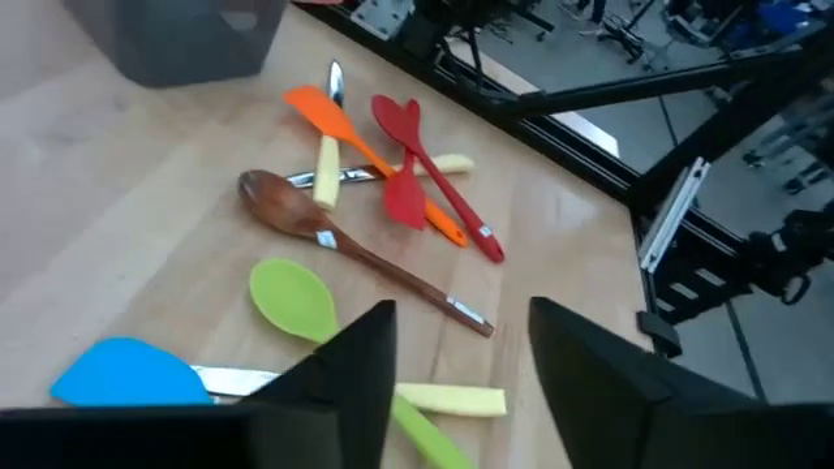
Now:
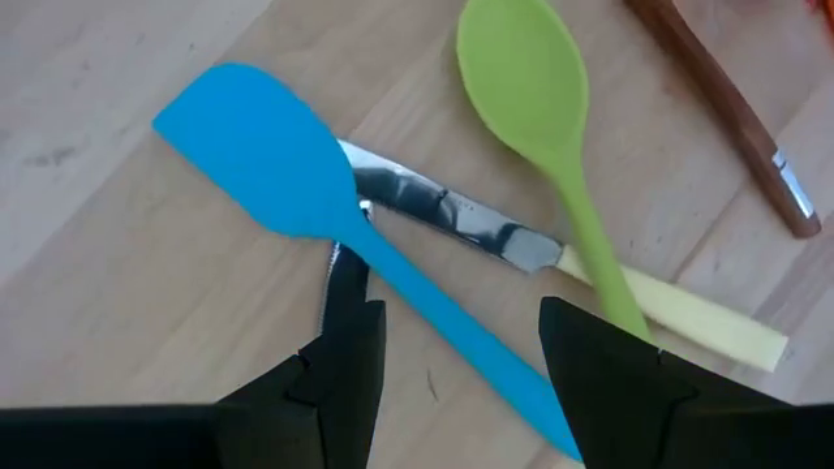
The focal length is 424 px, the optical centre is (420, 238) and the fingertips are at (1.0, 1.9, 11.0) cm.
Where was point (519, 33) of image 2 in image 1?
[285, 278]
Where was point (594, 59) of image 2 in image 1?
[334, 281]
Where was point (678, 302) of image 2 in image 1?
[439, 393]
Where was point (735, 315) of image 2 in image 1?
[474, 389]
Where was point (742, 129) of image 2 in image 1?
[423, 291]
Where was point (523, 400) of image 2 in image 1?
out of view
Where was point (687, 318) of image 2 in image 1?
[444, 399]
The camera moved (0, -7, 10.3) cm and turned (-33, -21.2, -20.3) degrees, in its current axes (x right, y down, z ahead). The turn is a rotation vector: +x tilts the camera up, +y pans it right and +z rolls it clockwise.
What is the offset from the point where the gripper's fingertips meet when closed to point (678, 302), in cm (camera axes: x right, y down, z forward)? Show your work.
Same point in image 1: (439, 393)
Lens distortion: small
Corrected for the turn = (439, 393) rotated by (33, 21.2, 20.3) degrees = (589, 172)
Parallax in y = 172 - 302 = -130 px
Pixels from centre = 172 - 238 = -66 px
Depth = (focal length * move down - pixels from centre * move ahead) / parallax = (424 * (-7) - (-66) * 10.3) / (-130) = (-2968 - (-679.8)) / (-130) = -2288.2 / (-130) = 17.6 cm
Right of the camera = (x - centre x) * depth / focal length = (678 - 420) * 17.6 / 424 = 10.7 cm
Down from the camera = (y - centre y) * depth / focal length = (302 - 238) * 17.6 / 424 = 2.7 cm
Offset = (right, down, depth) - fingertips = (10.7, 2.7, 17.6) - (1.0, 1.9, 11.0) = (9.7, 0.8, 6.6) cm
Would closing now pinch that exact spot? no
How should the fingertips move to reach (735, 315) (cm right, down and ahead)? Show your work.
Same point in image 1: (474, 389)
Lens distortion: small
Corrected for the turn = (474, 389) rotated by (33, 21.2, 20.3) degrees = (627, 182)
Parallax in y = 182 - 315 = -133 px
Pixels from centre = 182 - 238 = -56 px
Depth = (focal length * move down - pixels from centre * move ahead) / parallax = (424 * (-7) - (-56) * 10.3) / (-133) = (-2968 - (-576.8)) / (-133) = -2391.2 / (-133) = 18.0 cm
Right of the camera ≈ 13.6 cm
Down from the camera ≈ 3.3 cm
Offset = (right, down, depth) - fingertips = (13.6, 3.3, 18.0) - (1.0, 1.9, 11.0) = (12.6, 1.4, 7.0) cm
Would closing now pinch that exact spot? no
